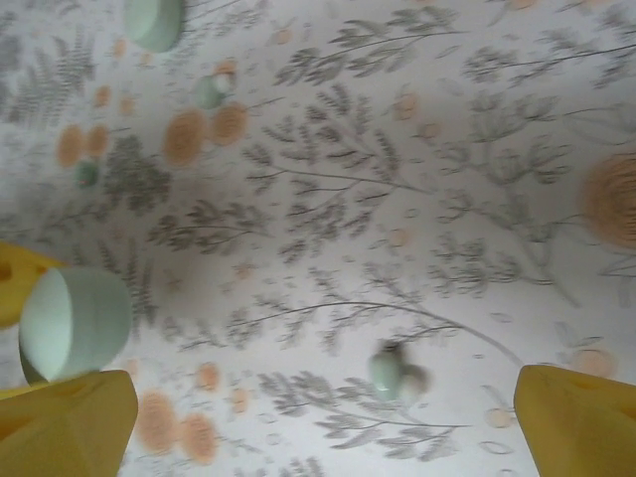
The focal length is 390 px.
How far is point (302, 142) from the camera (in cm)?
22.5
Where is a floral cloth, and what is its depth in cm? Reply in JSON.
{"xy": [447, 199], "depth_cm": 18.2}
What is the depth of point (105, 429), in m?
0.082
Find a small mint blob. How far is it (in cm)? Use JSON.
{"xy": [87, 174], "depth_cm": 32.6}
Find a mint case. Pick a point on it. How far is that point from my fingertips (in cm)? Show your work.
Where the fingertips would meet: pixel (325, 386), depth ≈ 9.3 cm
Mint case: pixel (75, 322), depth ≈ 13.4 cm
Ahead = object depth − fingertip depth = 13.4 − 9.3 = 4.1 cm
Right of the fingertips ≈ -8.7 cm
Down from the fingertips ≈ -0.6 cm
Distance = √(ahead² + right² + down²) = √(4.1² + (-8.7)² + (-0.6)²) = 9.6 cm
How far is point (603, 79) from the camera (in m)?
0.157
